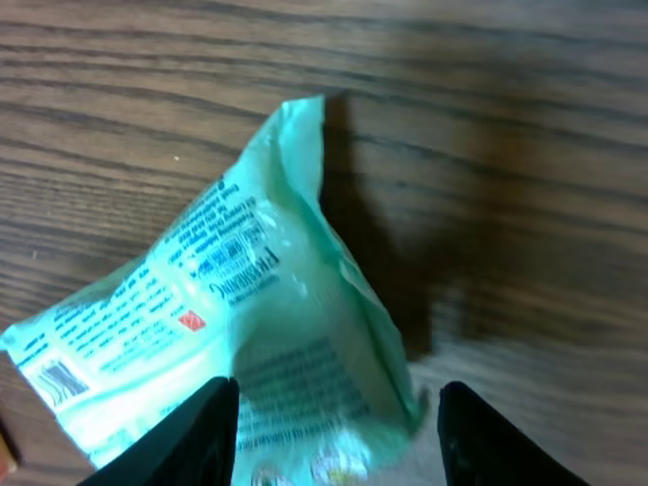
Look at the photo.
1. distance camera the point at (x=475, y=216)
0.097 m from the camera.
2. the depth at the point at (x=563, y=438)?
Around 0.107 m.
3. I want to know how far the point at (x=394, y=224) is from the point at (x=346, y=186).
Roughly 0.015 m in a straight line.
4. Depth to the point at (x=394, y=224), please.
About 0.103 m.
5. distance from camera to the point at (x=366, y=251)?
It's roughly 0.107 m from the lens.
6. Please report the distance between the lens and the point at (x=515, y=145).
The camera is 0.090 m from the point at (x=515, y=145).
